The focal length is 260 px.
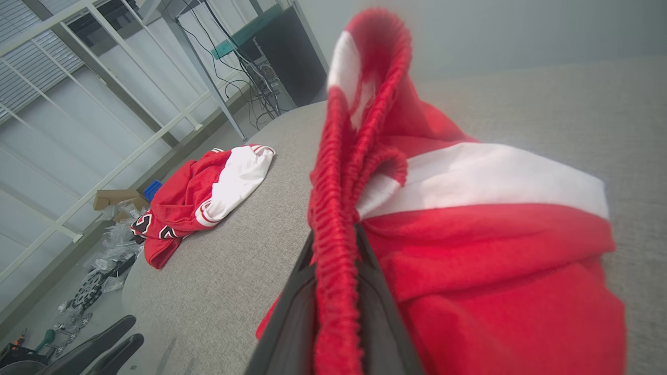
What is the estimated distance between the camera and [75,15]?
1.458 meters

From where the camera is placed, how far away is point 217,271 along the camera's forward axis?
273mm

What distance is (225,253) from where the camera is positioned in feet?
0.936

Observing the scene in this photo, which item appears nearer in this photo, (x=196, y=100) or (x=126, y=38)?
(x=126, y=38)

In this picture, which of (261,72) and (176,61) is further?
(176,61)

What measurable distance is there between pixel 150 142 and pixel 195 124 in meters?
0.346

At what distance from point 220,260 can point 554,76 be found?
38.5cm

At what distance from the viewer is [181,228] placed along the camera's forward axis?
1.099 ft

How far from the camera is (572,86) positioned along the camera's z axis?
0.214 metres

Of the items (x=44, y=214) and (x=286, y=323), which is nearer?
(x=286, y=323)

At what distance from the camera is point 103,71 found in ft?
5.308

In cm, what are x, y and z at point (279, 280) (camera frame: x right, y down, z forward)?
(-4.6, 6.1, 21.8)

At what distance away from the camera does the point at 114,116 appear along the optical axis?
1.724 m

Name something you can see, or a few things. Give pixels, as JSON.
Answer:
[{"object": "waistband", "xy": [336, 219]}, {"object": "shorts", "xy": [495, 250]}]

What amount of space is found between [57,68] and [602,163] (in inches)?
95.89

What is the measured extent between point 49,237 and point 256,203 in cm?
211.9

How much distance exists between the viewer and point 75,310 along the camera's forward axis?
121.6cm

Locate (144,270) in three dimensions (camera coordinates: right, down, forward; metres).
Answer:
(-0.291, 0.096, 0.390)
